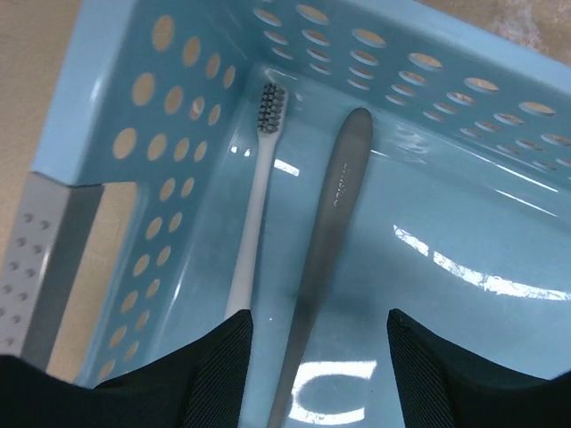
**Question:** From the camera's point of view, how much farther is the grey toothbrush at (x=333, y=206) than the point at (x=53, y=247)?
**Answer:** roughly 2.5 in

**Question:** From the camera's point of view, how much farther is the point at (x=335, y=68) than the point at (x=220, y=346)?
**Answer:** roughly 1.2 in

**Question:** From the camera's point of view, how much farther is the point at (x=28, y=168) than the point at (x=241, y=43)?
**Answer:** roughly 2.0 in

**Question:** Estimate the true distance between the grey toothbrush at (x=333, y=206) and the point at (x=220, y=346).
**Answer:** roughly 3.2 in

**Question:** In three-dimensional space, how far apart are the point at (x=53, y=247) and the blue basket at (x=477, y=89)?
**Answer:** roughly 4.4 in

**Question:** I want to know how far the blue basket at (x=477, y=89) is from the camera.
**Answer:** roughly 3.7 in

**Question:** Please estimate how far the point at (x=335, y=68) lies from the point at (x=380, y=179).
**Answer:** roughly 2.0 in

